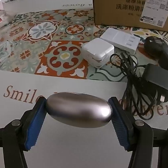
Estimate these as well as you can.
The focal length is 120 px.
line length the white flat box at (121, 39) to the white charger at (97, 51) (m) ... 0.07
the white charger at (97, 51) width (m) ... 0.05
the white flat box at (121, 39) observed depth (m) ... 0.23
